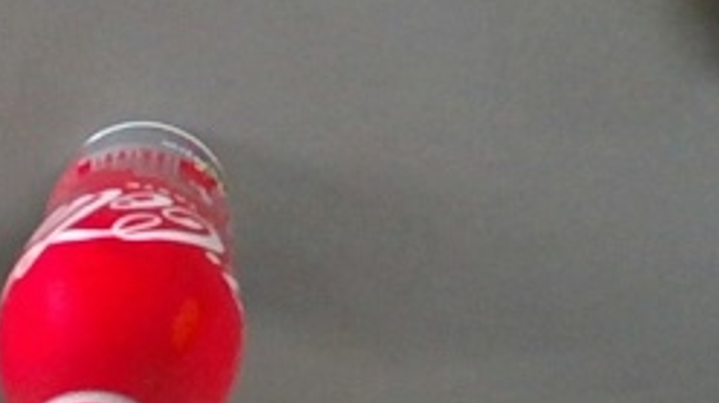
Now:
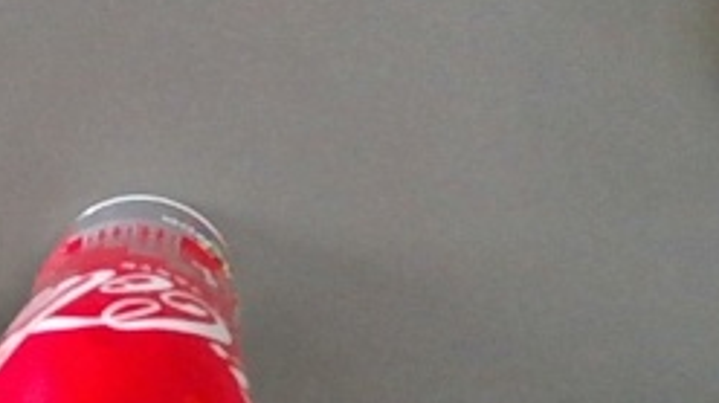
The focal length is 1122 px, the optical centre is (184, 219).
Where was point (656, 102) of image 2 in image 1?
[611, 35]
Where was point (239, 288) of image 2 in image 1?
[231, 205]
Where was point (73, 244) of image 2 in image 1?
[83, 167]
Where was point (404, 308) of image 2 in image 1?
[381, 223]
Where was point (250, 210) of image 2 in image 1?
[242, 135]
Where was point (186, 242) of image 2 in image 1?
[184, 164]
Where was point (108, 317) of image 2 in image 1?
[117, 229]
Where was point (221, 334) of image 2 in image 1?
[216, 245]
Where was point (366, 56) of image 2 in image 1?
out of view
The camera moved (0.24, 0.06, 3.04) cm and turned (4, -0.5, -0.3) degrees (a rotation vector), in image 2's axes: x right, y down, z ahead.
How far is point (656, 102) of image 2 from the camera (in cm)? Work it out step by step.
Same point in image 1: (611, 35)
Lens distortion: small
Corrected for the turn = (611, 35) rotated by (-4, 0.5, 0.3) degrees = (619, 116)
Shift in x = 619 - 656 = -37 px
Pixels from centre = 619 - 184 = 435 px
Depth = (focal length * move right - pixels from centre * move ahead) / shift = (1122 * 0.24 - 435 * 3.04) / (-37) = (269.28 - 1322.4) / (-37) = -1053.12 / (-37) = 28.5 cm
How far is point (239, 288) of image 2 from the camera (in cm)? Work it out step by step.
Same point in image 1: (231, 205)
Lens distortion: small
Corrected for the turn = (231, 205) rotated by (-4, 0.5, 0.3) degrees = (241, 284)
Shift in y = 284 - 288 = -4 px, too small to triangulate
Depth by eye: about 29.8 cm
